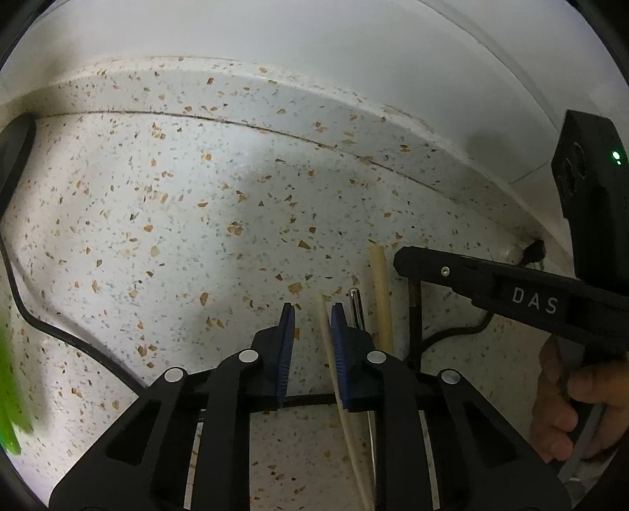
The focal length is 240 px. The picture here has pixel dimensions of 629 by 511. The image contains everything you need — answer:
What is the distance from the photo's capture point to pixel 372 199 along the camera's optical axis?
0.549ft

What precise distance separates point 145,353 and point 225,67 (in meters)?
0.175

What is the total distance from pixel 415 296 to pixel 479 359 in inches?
4.40

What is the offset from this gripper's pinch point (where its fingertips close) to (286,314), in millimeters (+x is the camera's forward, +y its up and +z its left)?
(-24, 8, 10)

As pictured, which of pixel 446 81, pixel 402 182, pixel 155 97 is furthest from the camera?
pixel 402 182

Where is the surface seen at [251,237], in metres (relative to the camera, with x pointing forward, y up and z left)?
(0.137, 0.011, 0.034)

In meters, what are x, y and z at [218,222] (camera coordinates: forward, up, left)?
(0.134, 0.019, 0.053)

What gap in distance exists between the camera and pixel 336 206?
0.158 m

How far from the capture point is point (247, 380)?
7.1 cm

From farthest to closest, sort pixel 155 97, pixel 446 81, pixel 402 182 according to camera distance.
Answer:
1. pixel 402 182
2. pixel 155 97
3. pixel 446 81

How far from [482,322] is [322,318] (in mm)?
156

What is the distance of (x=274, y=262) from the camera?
13.7 cm

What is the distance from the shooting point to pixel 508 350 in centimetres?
18.1

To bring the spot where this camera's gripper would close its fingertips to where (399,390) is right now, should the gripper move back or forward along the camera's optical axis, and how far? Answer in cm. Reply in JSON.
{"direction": "back", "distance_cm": 6.9}

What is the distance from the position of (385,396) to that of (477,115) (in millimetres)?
176

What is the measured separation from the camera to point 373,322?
145 millimetres

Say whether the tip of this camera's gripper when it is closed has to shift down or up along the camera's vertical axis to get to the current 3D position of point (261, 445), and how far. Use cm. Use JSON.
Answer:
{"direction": "down", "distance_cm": 7.7}

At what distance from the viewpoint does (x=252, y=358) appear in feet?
0.254

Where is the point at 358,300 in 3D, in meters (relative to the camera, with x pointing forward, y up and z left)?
(0.139, -0.027, -0.028)

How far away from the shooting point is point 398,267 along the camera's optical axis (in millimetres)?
148

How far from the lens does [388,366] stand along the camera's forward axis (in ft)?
0.240

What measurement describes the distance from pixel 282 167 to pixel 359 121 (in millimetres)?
60

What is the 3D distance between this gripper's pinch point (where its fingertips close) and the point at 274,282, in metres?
0.028

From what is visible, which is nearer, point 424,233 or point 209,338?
point 209,338

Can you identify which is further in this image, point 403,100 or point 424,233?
point 424,233

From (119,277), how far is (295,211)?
117 mm

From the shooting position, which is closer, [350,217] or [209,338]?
[209,338]
